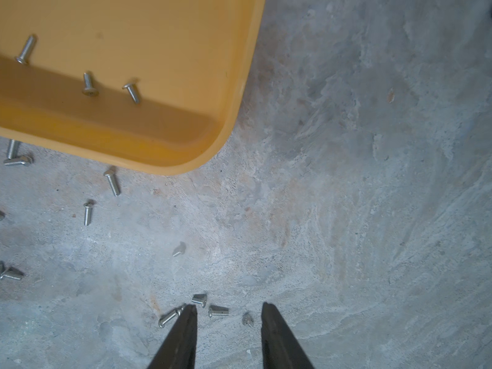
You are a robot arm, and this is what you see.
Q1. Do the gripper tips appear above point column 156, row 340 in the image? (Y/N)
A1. Y.

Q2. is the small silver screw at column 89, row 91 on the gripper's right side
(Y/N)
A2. N.

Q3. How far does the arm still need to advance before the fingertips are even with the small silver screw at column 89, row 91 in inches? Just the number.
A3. 5.3

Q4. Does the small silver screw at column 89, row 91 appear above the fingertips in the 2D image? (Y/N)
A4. Y.

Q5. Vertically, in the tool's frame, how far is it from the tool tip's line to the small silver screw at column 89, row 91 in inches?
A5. 3.3 up

